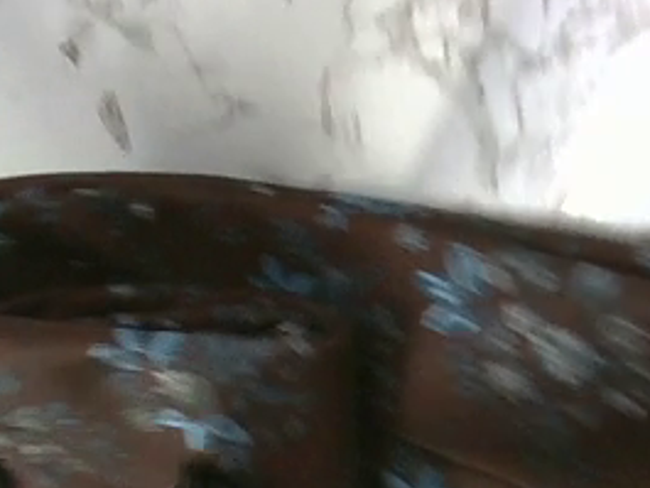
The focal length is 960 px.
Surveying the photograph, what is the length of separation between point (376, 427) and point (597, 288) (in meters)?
0.04

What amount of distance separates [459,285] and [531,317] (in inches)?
0.44

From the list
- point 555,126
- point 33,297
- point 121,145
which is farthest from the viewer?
point 121,145

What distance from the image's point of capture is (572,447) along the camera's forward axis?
0.411 ft

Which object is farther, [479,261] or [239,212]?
[239,212]

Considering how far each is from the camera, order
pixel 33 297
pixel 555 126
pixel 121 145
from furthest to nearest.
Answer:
pixel 121 145
pixel 33 297
pixel 555 126

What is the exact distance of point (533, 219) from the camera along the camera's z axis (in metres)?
0.13

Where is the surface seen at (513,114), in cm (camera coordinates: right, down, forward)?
(2.4, -1.6, 12.9)

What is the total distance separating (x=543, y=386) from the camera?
12.6 centimetres

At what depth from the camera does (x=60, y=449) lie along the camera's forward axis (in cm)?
14.4

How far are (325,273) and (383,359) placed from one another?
0.02m

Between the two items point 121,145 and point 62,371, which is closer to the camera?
point 62,371

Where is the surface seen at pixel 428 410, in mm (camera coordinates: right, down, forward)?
(15, 24, 140)

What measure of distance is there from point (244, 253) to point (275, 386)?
27mm

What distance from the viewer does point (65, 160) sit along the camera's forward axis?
19.3 centimetres

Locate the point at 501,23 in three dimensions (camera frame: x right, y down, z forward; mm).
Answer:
(22, -27, 127)

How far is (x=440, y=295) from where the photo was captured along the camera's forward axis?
13.6 centimetres

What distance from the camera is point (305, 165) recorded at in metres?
0.15

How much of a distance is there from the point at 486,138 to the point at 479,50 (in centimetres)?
1.1

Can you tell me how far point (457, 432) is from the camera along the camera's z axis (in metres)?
0.14

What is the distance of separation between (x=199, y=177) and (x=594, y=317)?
6.8 cm

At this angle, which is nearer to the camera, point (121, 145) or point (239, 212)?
point (239, 212)

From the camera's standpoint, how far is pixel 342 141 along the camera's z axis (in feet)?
0.48
